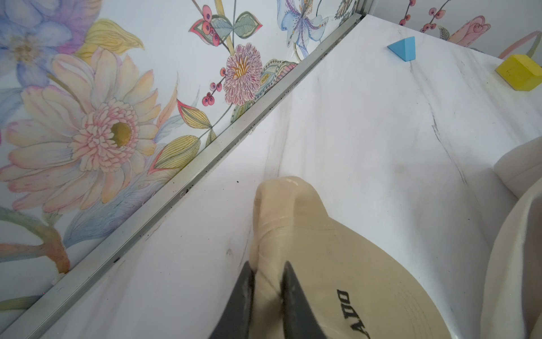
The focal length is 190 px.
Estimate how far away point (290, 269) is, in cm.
8.6
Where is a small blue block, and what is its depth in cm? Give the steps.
Pixel: (403, 47)
Endpoints: (400, 40), (406, 61)
Size in the image = √((406 − 400)² + (61 − 40)²) = 22 px
Actual size ≈ 4.1 cm
Distance from the camera = focal length × actual size / size in the image = 190 × 4.1 / 22 = 35.4 cm
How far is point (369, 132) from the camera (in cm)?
27.7
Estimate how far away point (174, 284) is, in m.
0.174
